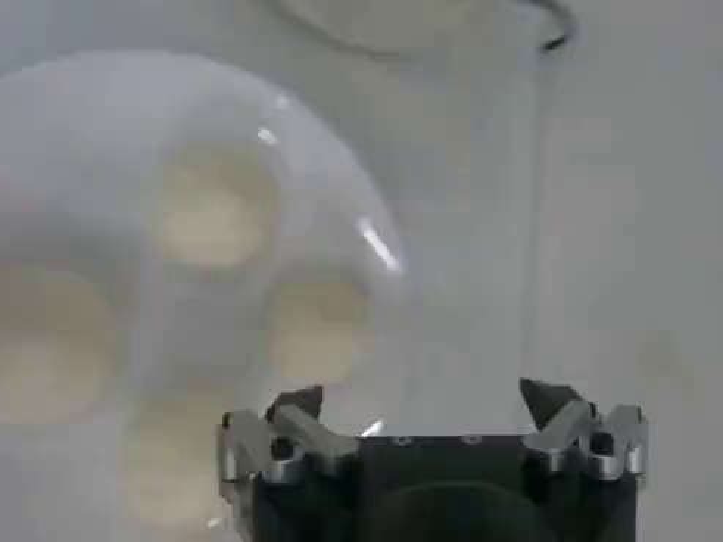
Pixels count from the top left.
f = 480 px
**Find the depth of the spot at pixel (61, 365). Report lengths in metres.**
0.275 m

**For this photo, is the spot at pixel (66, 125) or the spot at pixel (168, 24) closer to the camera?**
The spot at pixel (66, 125)

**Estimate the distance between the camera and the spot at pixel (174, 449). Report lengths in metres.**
0.300 m

